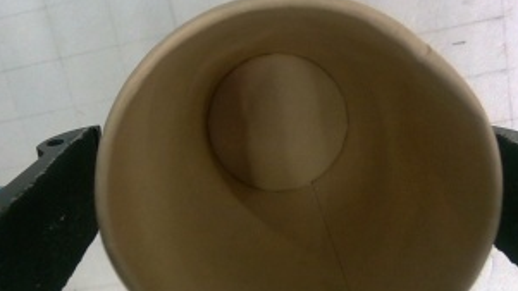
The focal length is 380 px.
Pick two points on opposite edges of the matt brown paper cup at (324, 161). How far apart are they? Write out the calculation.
Real size ≈ 6.6 cm
Endpoints: (98, 161), (498, 161)
Size in pixels = 498 - 98 = 400 px
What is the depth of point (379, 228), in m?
0.097
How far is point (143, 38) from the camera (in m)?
0.142
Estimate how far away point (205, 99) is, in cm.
13.3
